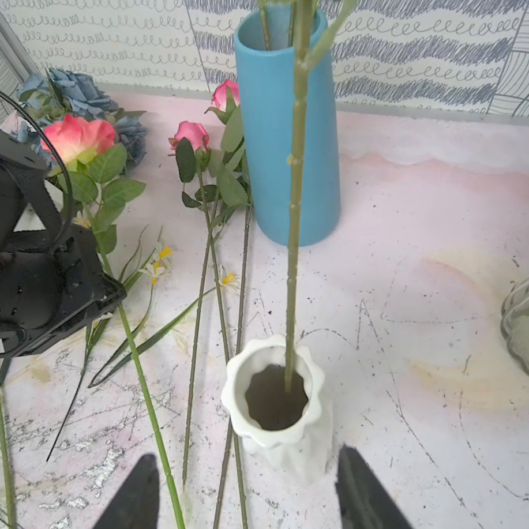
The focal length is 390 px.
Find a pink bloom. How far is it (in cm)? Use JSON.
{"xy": [78, 138], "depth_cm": 35.3}
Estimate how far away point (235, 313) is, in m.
0.415
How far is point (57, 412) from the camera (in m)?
0.395
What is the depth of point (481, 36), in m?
0.447
